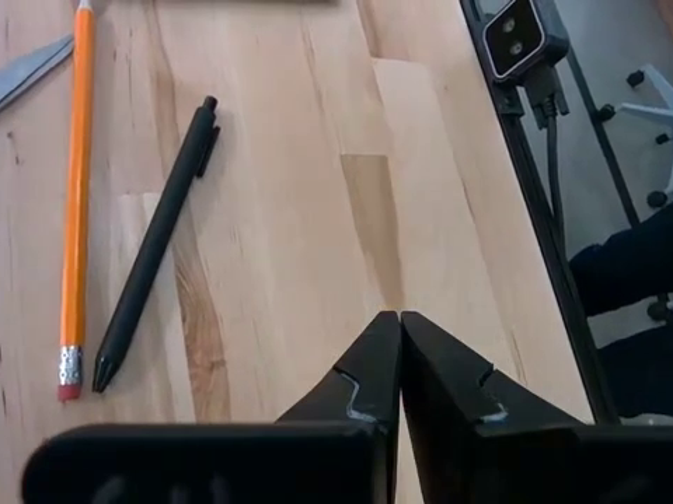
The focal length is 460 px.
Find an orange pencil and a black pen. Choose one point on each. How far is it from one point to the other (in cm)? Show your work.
Orange pencil: at (84, 32), depth ≈ 20.8 cm
Black pen: at (199, 142), depth ≈ 21.6 cm
Offset across the image ≈ 7.1 cm
Depth offset = 21.6 - 20.8 = 0.8 cm
Distance = √(offset across the image² + depth offset²) = √(7.1² + 0.8²) = 7.1 cm
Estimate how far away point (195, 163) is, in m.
0.213
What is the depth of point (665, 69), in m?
2.238
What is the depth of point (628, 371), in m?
0.784
